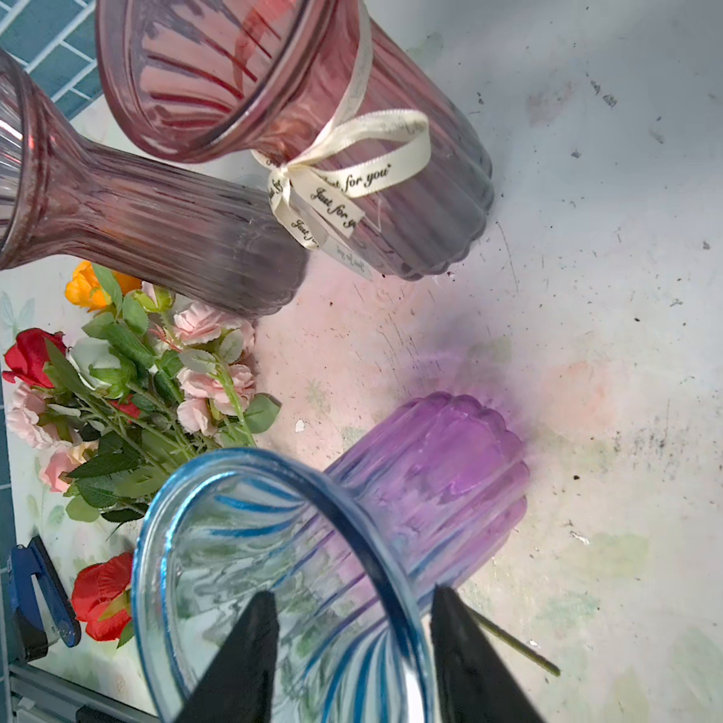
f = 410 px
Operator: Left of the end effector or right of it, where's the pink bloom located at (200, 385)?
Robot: Left.
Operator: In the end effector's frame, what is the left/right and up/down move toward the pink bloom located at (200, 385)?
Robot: Left 5.0 inches and down 3.1 inches.
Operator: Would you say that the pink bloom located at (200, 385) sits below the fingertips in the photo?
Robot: No.
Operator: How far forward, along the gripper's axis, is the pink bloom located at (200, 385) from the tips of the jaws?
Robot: Around 10.1 inches.
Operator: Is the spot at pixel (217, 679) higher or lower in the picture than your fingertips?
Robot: Lower.
